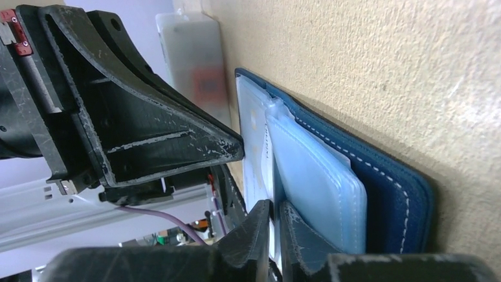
Must the jaws be moved left so they line up with the card holder at (x=400, y=194)?
Answer:
no
